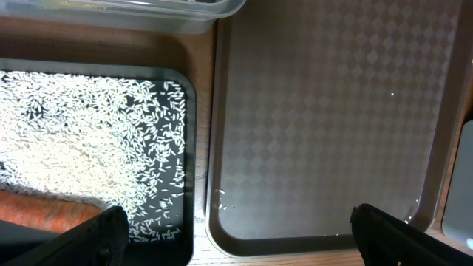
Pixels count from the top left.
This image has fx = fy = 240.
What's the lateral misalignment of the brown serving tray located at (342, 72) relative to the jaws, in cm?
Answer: Right: 11.5 cm
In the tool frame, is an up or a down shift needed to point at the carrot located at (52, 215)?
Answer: Down
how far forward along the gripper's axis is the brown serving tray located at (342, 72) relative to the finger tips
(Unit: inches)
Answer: 7.7 in
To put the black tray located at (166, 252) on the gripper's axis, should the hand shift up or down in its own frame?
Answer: Down
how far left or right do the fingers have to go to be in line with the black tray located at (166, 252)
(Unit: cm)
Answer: Left: 7.4 cm
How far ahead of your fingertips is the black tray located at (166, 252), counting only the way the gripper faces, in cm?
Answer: 9.7 cm
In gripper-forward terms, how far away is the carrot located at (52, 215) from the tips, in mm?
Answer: 83 mm
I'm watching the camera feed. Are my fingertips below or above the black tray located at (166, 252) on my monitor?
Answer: Above
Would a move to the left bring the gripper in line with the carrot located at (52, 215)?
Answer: Yes
